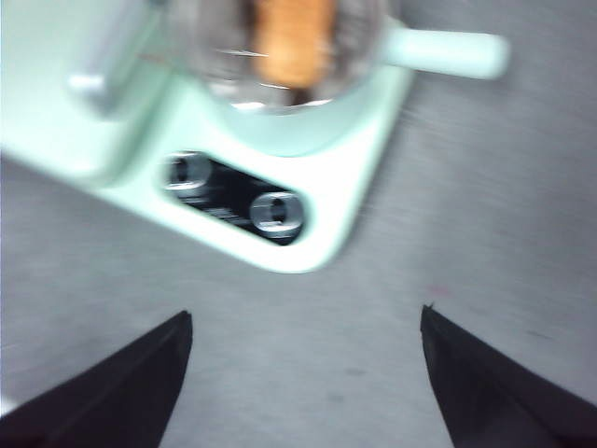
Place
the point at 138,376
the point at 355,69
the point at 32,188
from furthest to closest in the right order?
the point at 32,188
the point at 355,69
the point at 138,376

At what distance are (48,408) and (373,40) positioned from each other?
26.9cm

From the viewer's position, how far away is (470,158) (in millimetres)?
414

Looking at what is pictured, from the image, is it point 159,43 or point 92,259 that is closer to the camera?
point 159,43

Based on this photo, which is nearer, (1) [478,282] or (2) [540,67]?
(1) [478,282]

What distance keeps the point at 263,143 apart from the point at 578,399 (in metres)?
0.293

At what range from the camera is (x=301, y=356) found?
1.233ft

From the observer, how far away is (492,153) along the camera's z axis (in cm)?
41.4

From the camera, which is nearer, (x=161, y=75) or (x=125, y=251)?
(x=161, y=75)

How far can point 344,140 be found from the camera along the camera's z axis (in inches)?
14.21

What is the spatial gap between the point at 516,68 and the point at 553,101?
50mm

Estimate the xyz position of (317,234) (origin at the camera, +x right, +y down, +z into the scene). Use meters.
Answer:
(0.010, 0.010, 0.346)

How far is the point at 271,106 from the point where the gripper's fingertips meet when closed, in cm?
19.3

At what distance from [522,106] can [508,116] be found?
1.8cm

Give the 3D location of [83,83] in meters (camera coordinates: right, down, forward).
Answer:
(-0.164, -0.102, 0.311)

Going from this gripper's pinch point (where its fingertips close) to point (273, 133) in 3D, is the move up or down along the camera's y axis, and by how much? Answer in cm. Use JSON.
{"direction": "up", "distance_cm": 9.7}

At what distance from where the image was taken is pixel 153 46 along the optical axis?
0.350 meters

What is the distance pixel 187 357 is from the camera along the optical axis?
0.119 metres

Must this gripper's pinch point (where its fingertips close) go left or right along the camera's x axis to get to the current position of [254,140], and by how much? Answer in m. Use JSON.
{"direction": "left", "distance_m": 0.043}

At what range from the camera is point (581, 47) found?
0.437m

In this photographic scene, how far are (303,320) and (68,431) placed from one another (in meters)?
0.321

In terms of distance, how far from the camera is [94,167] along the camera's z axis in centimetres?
33.8

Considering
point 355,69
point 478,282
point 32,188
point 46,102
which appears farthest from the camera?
point 32,188

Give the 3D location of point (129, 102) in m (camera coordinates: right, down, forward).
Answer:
(-0.144, -0.098, 0.344)

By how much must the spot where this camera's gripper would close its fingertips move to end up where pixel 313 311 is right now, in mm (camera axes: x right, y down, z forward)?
(6, 52, 261)

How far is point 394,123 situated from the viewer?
0.423m

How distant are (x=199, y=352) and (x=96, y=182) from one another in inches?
6.76
